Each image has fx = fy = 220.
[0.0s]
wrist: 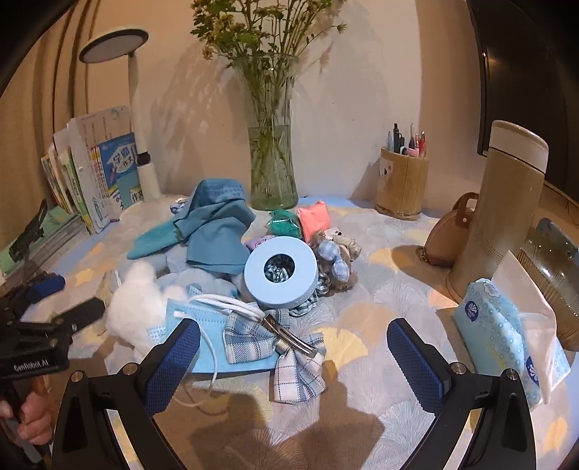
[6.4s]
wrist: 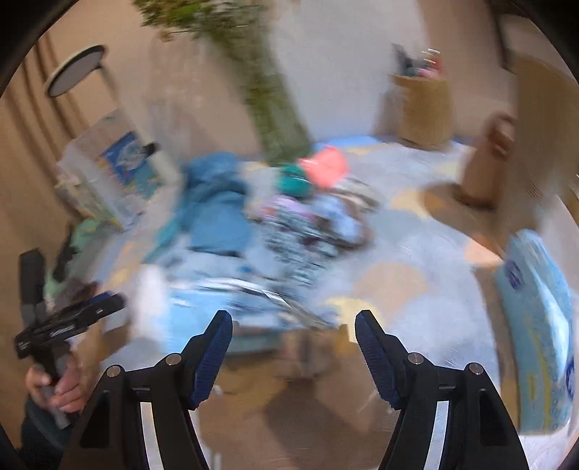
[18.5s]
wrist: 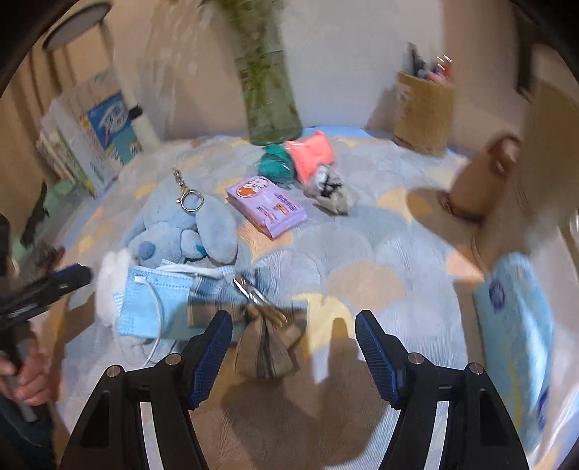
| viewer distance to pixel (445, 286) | 14.3 cm |
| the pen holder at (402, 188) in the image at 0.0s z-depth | 33.1 cm |
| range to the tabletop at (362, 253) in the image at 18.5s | 17.5 cm |
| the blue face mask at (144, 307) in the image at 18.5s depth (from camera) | 11.6 cm |
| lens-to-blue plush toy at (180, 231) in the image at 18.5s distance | 18.1 cm |
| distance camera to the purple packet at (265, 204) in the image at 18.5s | 19.7 cm |
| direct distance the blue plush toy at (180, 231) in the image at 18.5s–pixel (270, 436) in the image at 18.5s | 17.5 cm |
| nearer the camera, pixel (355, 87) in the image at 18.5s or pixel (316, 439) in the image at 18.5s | pixel (316, 439) in the image at 18.5s |
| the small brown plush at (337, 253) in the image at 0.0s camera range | 19.9 cm |
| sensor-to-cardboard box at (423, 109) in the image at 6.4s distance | 21.4 cm |
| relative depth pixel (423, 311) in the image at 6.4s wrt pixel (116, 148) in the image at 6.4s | -23.8 cm |
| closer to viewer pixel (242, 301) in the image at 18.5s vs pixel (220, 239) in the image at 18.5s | pixel (242, 301) in the image at 18.5s |
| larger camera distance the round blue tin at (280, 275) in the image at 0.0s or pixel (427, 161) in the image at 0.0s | pixel (427, 161) in the image at 0.0s |
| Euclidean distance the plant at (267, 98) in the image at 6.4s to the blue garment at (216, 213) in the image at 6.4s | 23.4 cm |
